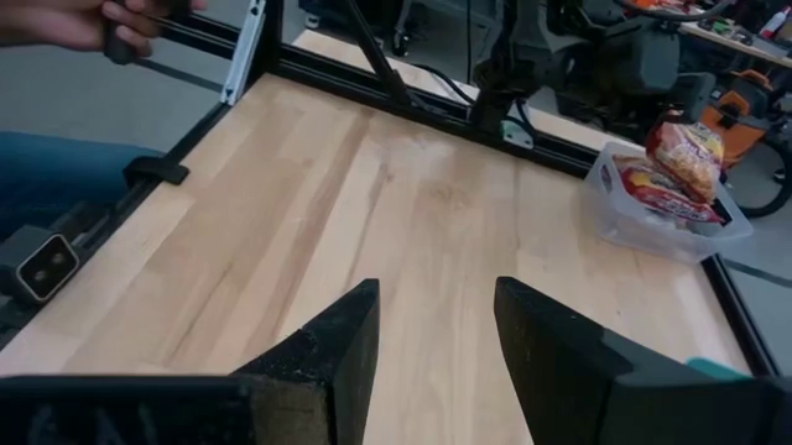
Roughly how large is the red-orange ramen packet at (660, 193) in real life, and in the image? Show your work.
Real span ≈ 13.8 cm
Endpoints: (613, 158), (699, 222)
Span in the image = √((699 - 613)² + (222 - 158)²) = 107 px
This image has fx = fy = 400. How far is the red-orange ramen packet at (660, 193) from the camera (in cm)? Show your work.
Distance from the camera = focal length · real span / span in the image = 400 · 13.8 / 107 = 51.6 cm
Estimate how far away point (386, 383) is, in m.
0.351
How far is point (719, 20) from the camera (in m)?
2.582
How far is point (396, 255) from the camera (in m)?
0.448
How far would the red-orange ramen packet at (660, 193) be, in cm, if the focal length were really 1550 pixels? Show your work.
Distance from the camera = focal length · real span / span in the image = 1550 · 13.8 / 107 = 199.9 cm
